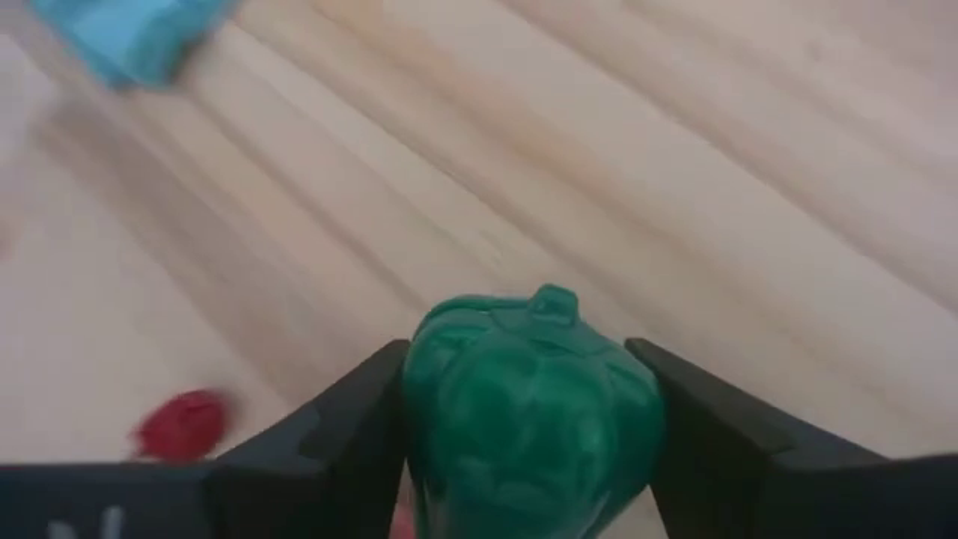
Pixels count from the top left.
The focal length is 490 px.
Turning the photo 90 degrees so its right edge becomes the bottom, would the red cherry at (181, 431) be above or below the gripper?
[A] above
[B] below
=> A
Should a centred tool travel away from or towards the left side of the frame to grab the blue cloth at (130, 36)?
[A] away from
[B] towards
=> B
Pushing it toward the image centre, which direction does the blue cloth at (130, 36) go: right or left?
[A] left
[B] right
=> B
